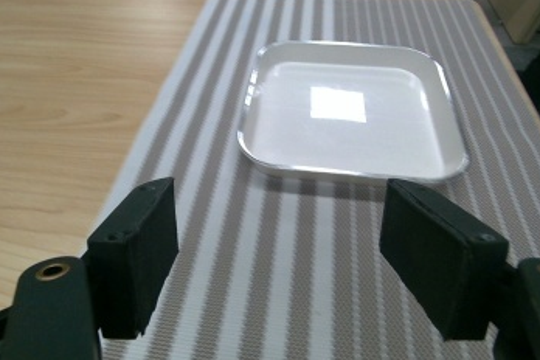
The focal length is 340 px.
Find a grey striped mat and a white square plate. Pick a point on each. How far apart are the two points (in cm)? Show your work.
Grey striped mat: pixel (289, 250), depth ≈ 19.9 cm
White square plate: pixel (354, 110), depth ≈ 27.2 cm
Difference in the image plane ≈ 11.5 cm
Depth difference = 27.2 - 19.9 = 7.3 cm
Total distance = sqrt(difference in the image plane^2 + depth difference^2) = sqrt(11.5^2 + 7.3^2) = 13.6 cm
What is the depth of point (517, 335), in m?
0.06
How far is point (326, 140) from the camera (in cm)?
25.3
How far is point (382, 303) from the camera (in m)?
0.18
